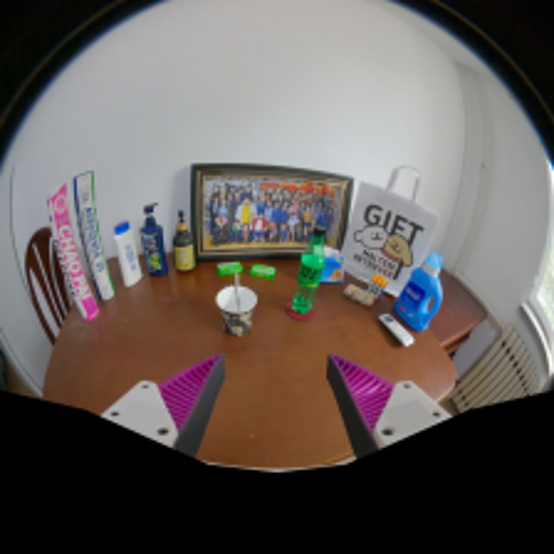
Determine whether pixel (223,157) is located at a distance greater than 0.3 m from the camera.
a) No
b) Yes
b)
For pixel (342,268) and pixel (322,332), which is farther from the camera?
a) pixel (322,332)
b) pixel (342,268)
b)
Is pixel (221,246) less than 0.37 m from the camera?
a) No
b) Yes
a)
closest to cam between pixel (260,206) and pixel (159,251)?
a) pixel (260,206)
b) pixel (159,251)
b)
More than 0.3 m between the camera and pixel (191,201)?
a) No
b) Yes
b)
So how far is pixel (342,268) from pixel (260,206)?
a) 0.364 m
b) 0.772 m
c) 1.636 m
a)
Roughly how far is pixel (223,157) from pixel (322,332) in the actual scene?
a) 1.286 m
b) 2.519 m
c) 0.657 m
d) 4.931 m
c)
For the log: distance between pixel (159,251) and pixel (221,246)?
a) 0.347 m
b) 0.233 m
b)
